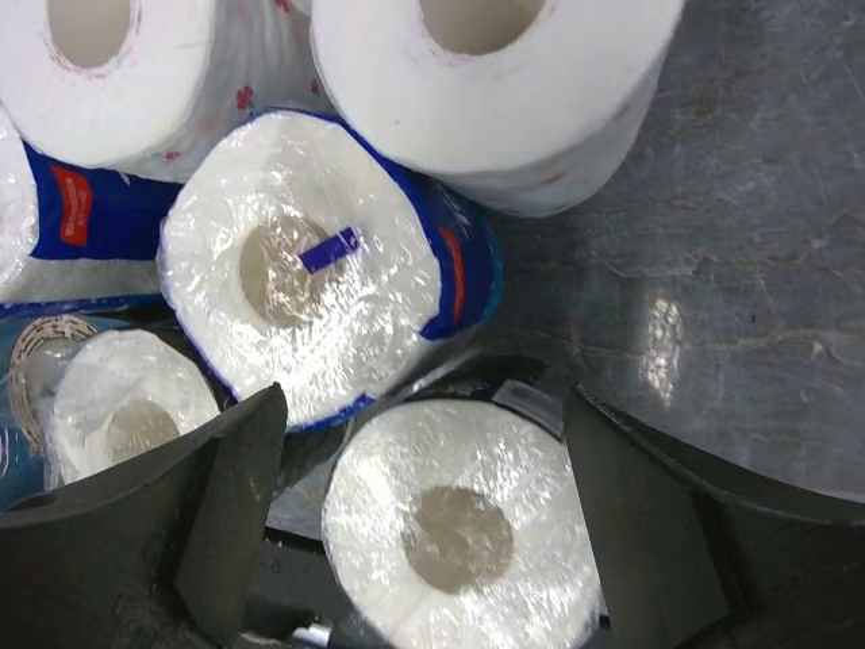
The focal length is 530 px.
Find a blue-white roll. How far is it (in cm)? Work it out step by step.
Location: (319, 264)
Opposite edges: (230, 136), (407, 374)
Size in the image = sqrt((407 - 230)^2 + (374 - 136)^2) = 297 px
Physical size ≈ 10.0 cm
Depth = focal length * physical size / size in the image = 530 * 10.0 / 297 = 17.8 cm
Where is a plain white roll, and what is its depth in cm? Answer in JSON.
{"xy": [130, 87], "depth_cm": 18.4}
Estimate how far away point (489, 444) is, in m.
0.169
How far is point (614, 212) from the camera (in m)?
0.250
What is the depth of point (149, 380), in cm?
20.6
